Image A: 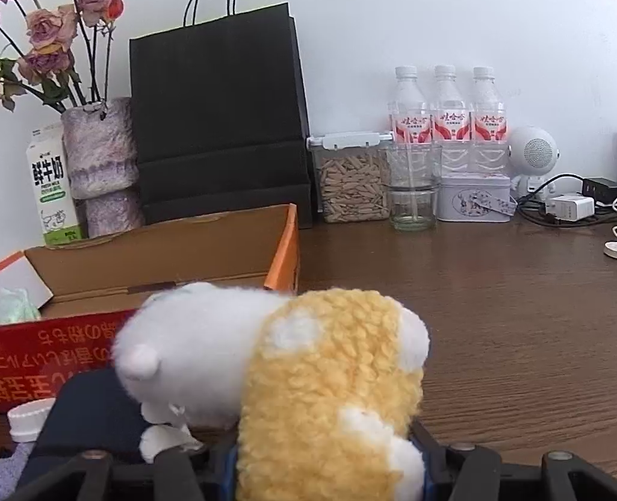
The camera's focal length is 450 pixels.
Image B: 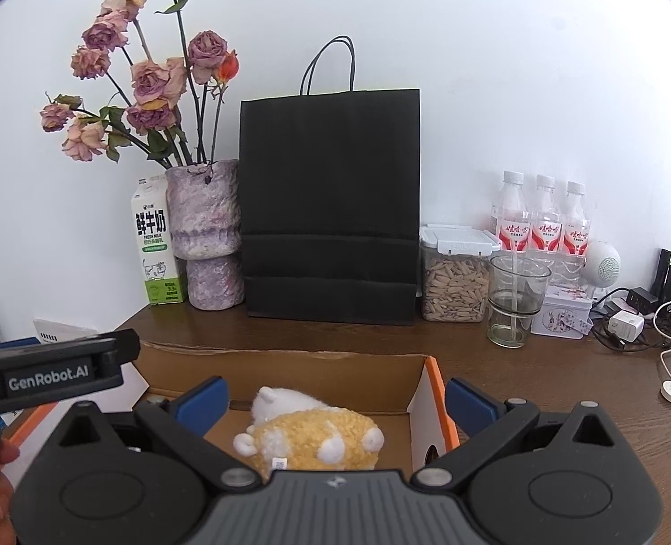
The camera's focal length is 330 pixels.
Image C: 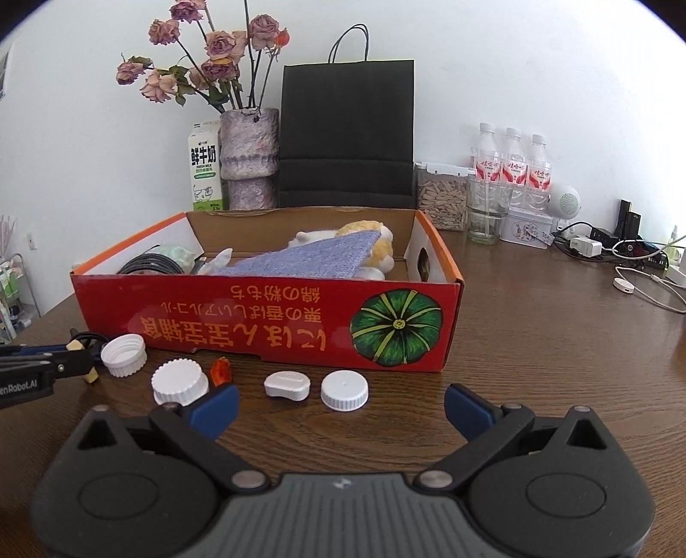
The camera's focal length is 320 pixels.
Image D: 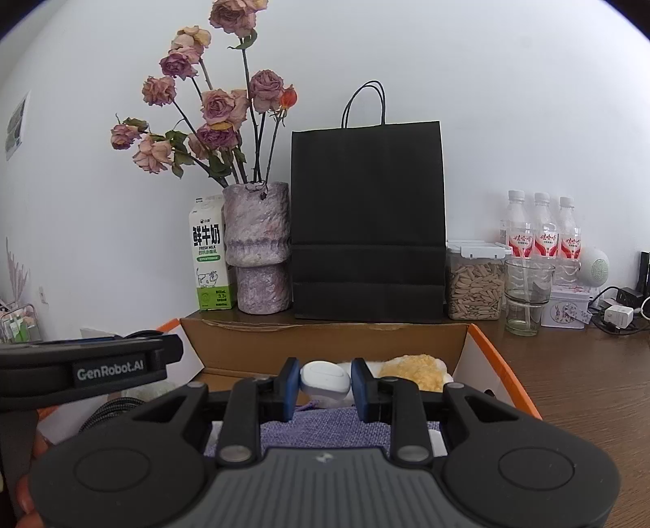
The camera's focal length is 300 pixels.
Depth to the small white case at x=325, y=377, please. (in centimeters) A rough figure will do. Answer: 13 cm.
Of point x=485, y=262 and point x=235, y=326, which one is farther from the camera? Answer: Point x=485, y=262.
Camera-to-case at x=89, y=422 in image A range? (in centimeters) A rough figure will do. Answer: 18 cm.
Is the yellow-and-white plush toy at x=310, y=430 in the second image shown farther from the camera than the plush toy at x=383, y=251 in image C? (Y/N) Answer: N.
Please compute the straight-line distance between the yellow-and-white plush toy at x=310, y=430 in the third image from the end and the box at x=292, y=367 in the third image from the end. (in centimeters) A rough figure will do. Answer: 11 cm.
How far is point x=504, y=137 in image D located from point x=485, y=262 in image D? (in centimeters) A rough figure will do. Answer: 27 cm.
